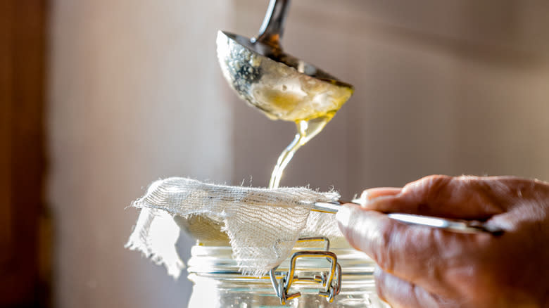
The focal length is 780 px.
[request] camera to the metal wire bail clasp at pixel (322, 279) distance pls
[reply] About 42.9 cm
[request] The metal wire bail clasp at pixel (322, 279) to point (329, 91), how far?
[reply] About 13.7 cm
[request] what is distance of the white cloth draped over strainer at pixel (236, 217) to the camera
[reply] About 42.0 cm
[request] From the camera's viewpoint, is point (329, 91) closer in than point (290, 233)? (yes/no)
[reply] No
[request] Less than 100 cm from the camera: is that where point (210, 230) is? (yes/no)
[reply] Yes
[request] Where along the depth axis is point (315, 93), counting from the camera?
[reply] About 50.8 cm
